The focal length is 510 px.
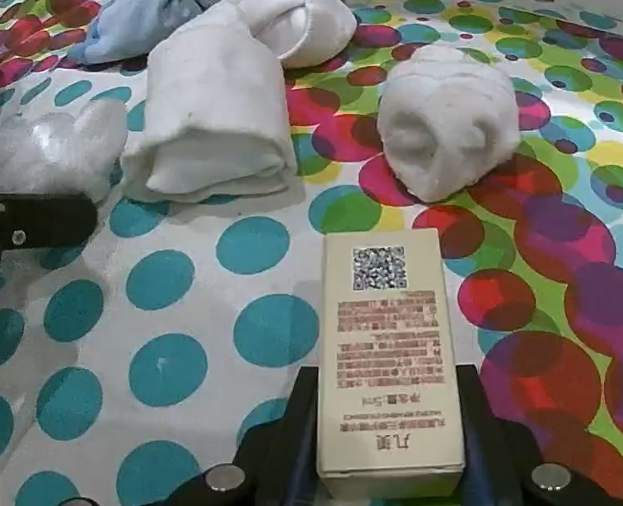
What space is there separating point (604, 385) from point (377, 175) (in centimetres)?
10.6

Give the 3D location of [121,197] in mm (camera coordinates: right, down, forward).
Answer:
(-76, -22, 192)

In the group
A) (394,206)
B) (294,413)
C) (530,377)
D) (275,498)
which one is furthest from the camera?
(394,206)

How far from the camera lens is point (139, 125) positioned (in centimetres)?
22.2

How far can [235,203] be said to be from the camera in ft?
0.59

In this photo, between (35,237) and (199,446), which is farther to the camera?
(35,237)

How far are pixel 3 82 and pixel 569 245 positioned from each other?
1.127 feet

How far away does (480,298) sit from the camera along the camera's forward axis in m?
0.14

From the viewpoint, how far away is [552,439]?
11.3cm

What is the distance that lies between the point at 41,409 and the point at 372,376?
10.6 centimetres

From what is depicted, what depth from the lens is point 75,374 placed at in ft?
0.47

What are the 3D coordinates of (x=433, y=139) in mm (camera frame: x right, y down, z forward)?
(37, -35, 151)

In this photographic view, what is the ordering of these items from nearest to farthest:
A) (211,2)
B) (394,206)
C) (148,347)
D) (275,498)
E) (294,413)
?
(275,498)
(294,413)
(148,347)
(394,206)
(211,2)

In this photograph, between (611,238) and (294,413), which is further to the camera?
(611,238)

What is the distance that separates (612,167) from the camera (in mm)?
171

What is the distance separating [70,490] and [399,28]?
25.7cm

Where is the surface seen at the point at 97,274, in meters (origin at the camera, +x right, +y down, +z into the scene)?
(-0.076, 0.007, 0.168)

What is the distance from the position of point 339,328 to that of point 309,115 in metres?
0.12

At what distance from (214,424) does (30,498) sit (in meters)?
0.06

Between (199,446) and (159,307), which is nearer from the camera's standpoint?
(199,446)

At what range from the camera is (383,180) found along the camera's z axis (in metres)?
0.18

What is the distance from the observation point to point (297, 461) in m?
0.09

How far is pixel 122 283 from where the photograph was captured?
0.16 m
